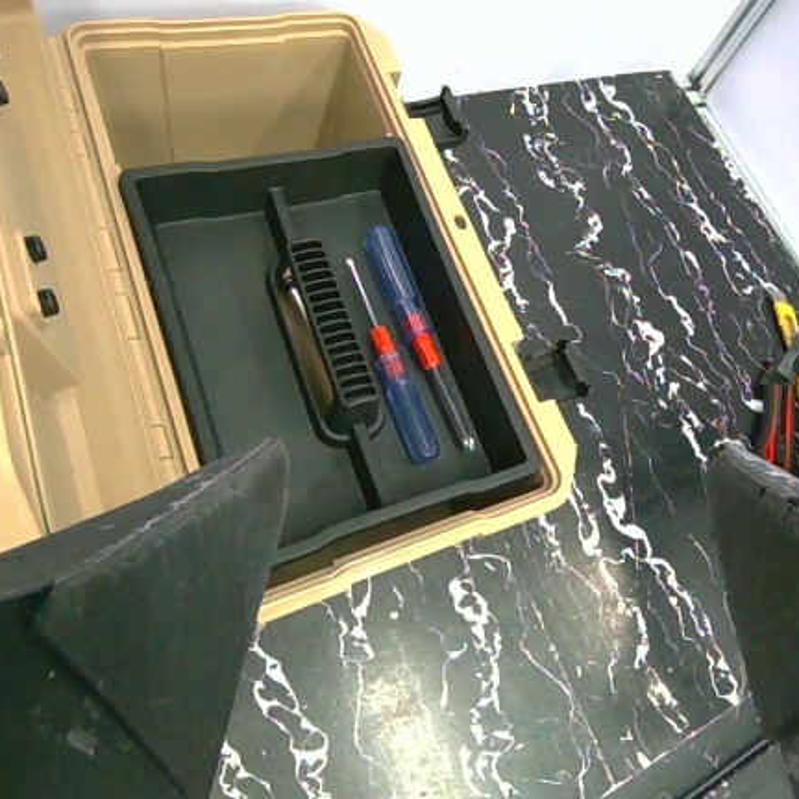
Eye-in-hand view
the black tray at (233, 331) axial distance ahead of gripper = 25.7 centimetres
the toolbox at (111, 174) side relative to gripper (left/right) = left
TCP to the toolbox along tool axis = 31.7 centimetres
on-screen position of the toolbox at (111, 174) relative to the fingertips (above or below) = above
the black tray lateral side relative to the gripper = left
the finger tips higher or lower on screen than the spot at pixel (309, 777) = higher
